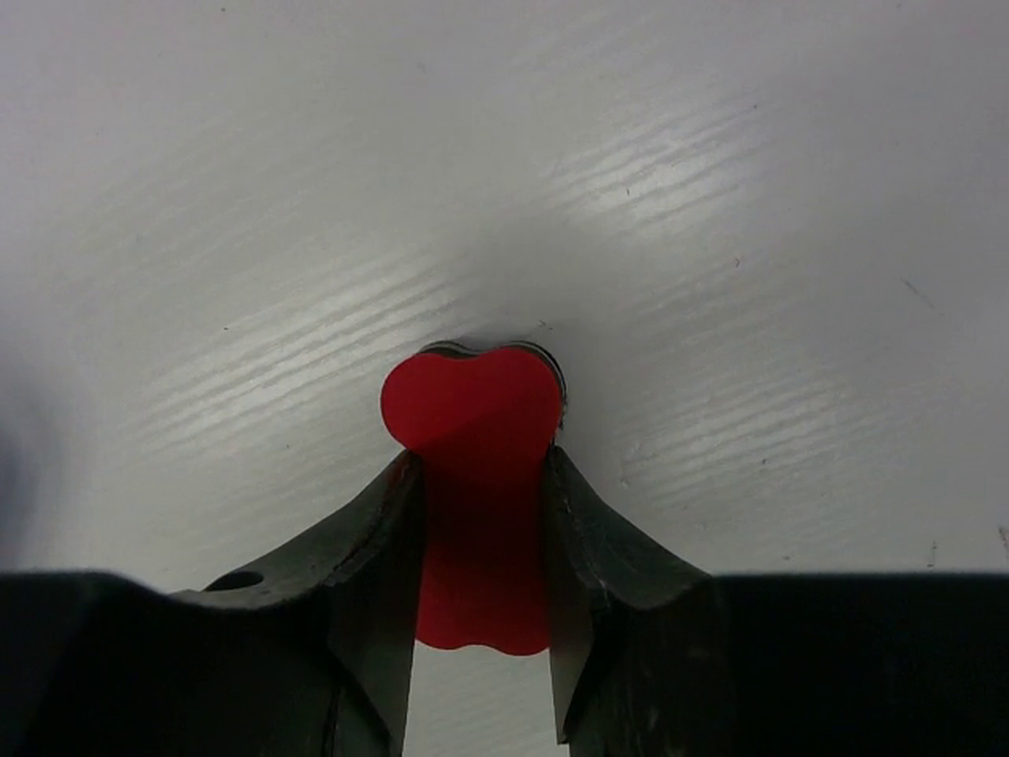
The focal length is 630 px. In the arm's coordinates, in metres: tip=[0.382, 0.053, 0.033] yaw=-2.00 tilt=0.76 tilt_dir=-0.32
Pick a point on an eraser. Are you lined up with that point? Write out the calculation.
Eraser: at (475, 428)
Spot straight below the gripper: (485, 463)
Error right in the picture ≈ -0.001 m
Error up in the picture ≈ 0.012 m
Picture right, in the arm's axes = (cos(yaw), sin(yaw)) = (cos(-2.00), sin(-2.00)) = (-0.416, -0.909)
Picture up, in the arm's axes = (-sin(yaw), cos(yaw)) = (0.909, -0.416)
Move = error right × picture right + error up × picture up = -0.001 × (-0.416, -0.909) + 0.012 × (0.909, -0.416) = (0.011, -0.004) m
Target = tip + move = (0.382, 0.053) + (0.011, -0.004) = (0.393, 0.049) m
Length of the move = √(0.011² + (-0.004)²) = 0.012 m
Lined up (within 0.02 m)? 0.012 < 0.02, so yes
